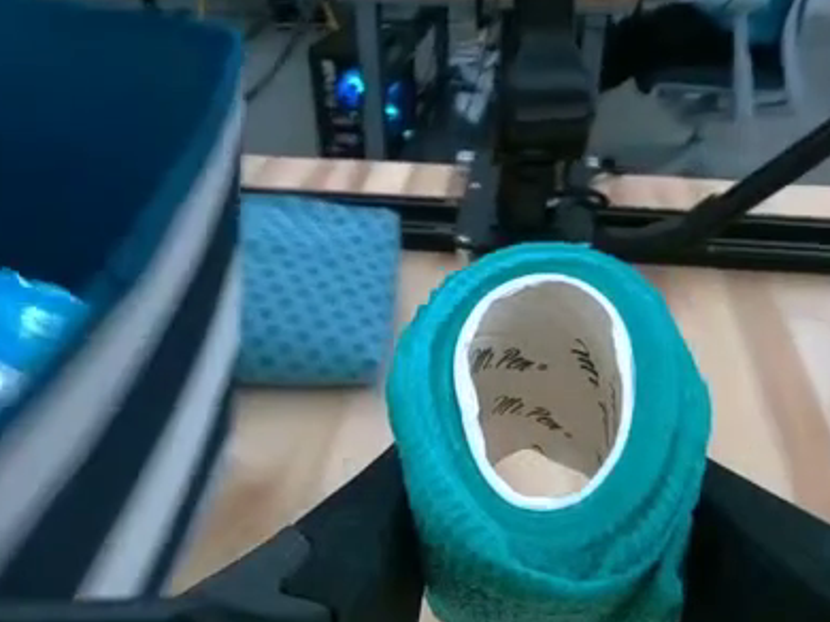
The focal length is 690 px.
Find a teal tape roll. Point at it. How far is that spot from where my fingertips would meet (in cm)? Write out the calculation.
Where the fingertips would meet: at (547, 475), depth ≈ 11.0 cm
Teal tape roll: at (543, 358), depth ≈ 10.4 cm
Ahead = object depth - fingertip depth = 10.4 - 11.0 = -0.6 cm
Right of the fingertips ≈ -0.1 cm
Down from the fingertips ≈ -1.8 cm
Distance = √(ahead² + right² + down²) = √((-0.6)² + (-0.1)² + (-1.8)²) = 1.9 cm
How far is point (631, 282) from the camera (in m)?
0.092
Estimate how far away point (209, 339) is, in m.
0.310
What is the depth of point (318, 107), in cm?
261.6
